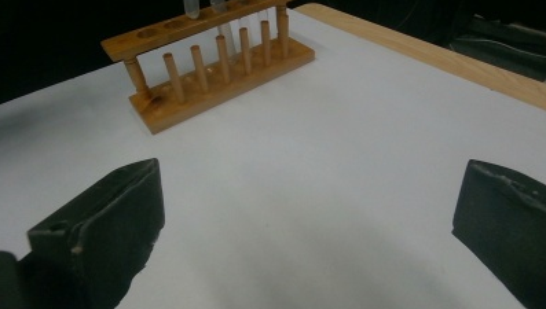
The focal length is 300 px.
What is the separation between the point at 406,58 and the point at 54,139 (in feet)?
1.479

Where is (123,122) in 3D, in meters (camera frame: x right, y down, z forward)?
(-0.173, -0.036, 0.345)

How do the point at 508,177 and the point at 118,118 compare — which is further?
the point at 118,118

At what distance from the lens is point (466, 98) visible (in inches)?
13.46

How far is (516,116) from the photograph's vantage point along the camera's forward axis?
316mm

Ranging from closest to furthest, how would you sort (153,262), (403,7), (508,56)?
(153,262) → (403,7) → (508,56)

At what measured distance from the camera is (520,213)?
0.067 m

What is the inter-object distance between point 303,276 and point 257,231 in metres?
0.050

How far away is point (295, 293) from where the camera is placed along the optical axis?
0.206 meters

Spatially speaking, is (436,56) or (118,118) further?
(436,56)

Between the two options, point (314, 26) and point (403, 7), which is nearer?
point (314, 26)

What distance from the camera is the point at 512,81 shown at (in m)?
0.392

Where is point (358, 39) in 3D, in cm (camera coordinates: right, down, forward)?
(13.1, -17.8, 45.6)

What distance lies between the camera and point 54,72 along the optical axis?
0.450 meters

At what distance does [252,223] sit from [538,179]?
0.835 ft

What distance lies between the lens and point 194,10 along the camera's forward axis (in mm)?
320

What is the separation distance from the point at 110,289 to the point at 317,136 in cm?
26.4

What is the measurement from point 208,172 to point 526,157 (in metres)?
0.302

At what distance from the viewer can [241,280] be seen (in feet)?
0.701

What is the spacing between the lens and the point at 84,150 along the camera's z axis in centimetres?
31.6

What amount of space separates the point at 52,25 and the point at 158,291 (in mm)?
428

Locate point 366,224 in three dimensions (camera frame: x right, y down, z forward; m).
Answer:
(0.075, 0.056, 0.239)

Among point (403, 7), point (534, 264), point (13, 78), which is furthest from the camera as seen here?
point (403, 7)
